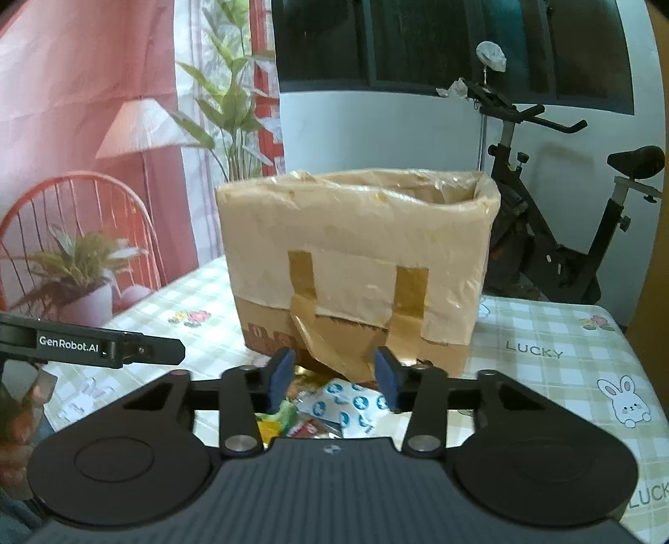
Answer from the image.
<question>The pink backdrop @ (84, 125): more than 28 centimeters from the lens or not?
A) Yes
B) No</question>
<answer>A)</answer>
<question>Checking: how far is the spot at (371, 426) from the pink backdrop @ (84, 125)?
A) 69 centimeters
B) 34 centimeters</question>
<answer>A)</answer>
<question>For the spot at (371, 426) and the spot at (362, 97), whose distance to the camera is larger?
A) the spot at (362, 97)
B) the spot at (371, 426)</question>
<answer>A)</answer>
<question>From the camera, how far is the spot at (382, 86)?
A) 131 centimeters
B) 320 centimeters
C) 205 centimeters
D) 84 centimeters</question>
<answer>A)</answer>
